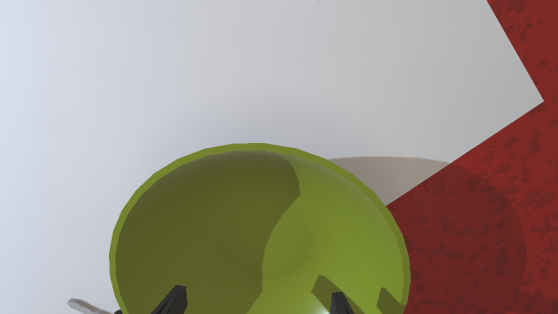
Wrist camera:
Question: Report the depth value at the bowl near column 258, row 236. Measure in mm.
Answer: 157 millimetres

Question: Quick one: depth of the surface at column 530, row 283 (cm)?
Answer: 16.3 centimetres

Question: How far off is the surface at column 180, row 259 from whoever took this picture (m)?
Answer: 0.153 metres

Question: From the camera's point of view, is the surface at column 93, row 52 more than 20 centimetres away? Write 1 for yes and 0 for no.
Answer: 0

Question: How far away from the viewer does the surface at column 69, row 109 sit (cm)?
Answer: 14.4 centimetres

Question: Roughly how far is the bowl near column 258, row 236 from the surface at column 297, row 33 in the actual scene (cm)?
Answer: 11.5 centimetres

